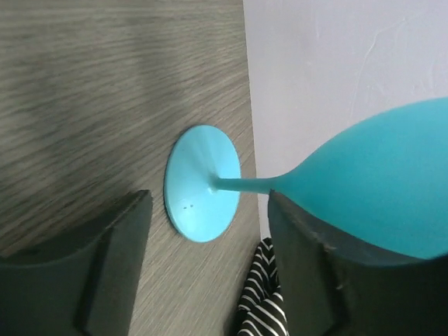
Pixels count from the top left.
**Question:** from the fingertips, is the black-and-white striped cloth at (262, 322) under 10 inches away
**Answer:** yep

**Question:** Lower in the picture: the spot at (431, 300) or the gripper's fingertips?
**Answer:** the spot at (431, 300)

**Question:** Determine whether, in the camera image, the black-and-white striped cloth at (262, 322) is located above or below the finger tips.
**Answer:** below

